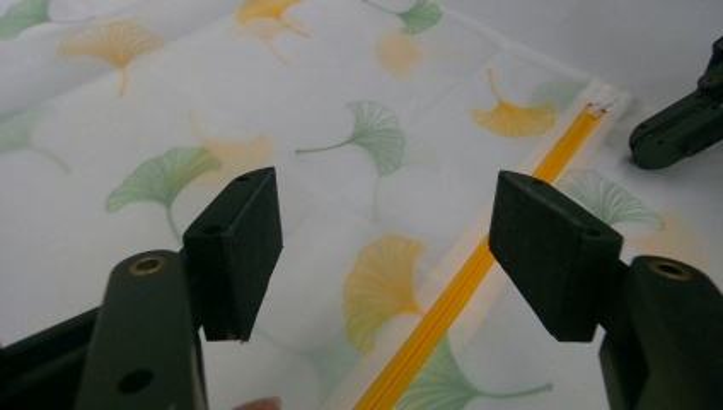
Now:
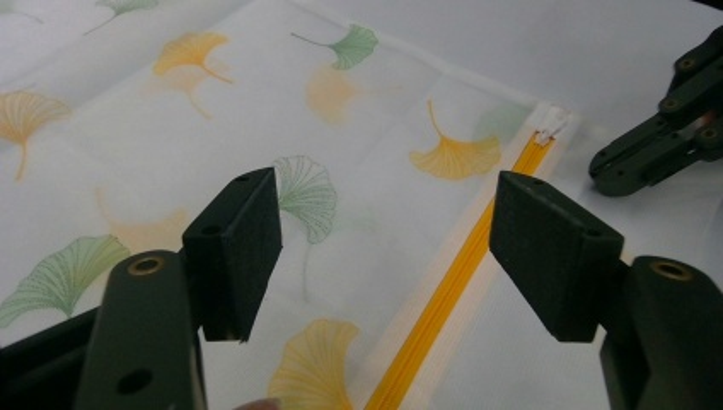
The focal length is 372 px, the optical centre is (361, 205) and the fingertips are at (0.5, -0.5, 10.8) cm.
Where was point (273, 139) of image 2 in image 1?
[345, 86]
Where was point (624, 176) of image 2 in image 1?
[664, 146]
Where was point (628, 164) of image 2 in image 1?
[668, 135]
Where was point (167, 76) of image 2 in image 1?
[249, 25]
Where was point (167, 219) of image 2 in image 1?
[252, 140]
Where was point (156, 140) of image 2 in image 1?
[239, 77]
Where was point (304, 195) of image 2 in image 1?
[375, 134]
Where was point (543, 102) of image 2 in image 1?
[596, 79]
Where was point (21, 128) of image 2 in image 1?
[122, 54]
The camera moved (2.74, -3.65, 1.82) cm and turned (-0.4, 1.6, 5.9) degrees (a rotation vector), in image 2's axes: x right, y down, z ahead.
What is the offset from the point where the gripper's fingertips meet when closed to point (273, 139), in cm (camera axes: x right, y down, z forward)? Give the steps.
Same point in image 1: (345, 86)
Lens distortion: small
Without the rotation = (345, 86) rotated by (0.4, -1.6, -5.9) degrees = (322, 86)
Shift in y = 86 - 139 = -53 px
Pixels from centre = 86 - 205 = -119 px
Depth = (focal length × move down - pixels from centre × move ahead) / shift = (372 × (-3.65) - (-119) × 1.82) / (-53) = (-1357.8 - (-216.58)) / (-53) = -1141.22 / (-53) = 21.5 cm
Right of the camera = (x - centre x) × depth / focal length = (273 - 361) × 21.5 / 372 = -5.1 cm
Down from the camera = (y - centre y) × depth / focal length = (139 - 205) × 21.5 / 372 = -3.8 cm
Offset = (right, down, depth) - fingertips = (-5.1, -3.8, 21.5) - (0.5, -0.5, 10.8) = (-5.6, -3.3, 10.7) cm
Between the fingers? no
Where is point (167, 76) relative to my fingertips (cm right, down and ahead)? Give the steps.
Same point in image 1: (249, 25)
Lens distortion: small
Without the rotation = (249, 25) rotated by (0.4, -1.6, -5.9) degrees = (219, 33)
Shift in x = 219 - 167 = 52 px
Pixels from centre = 219 - 361 = -142 px
Depth = (focal length × move right - pixels from centre × move ahead) / shift = (372 × 2.74 - (-142) × 1.82) / 52 = (1019.28 - (-258.44)) / 52 = 1277.72 / 52 = 24.6 cm
Right of the camera ≈ -13.0 cm
Down from the camera ≈ -8.6 cm
Offset = (right, down, depth) - fingertips = (-13.0, -8.6, 24.6) - (0.5, -0.5, 10.8) = (-13.5, -8.1, 13.8) cm
Between the fingers? no
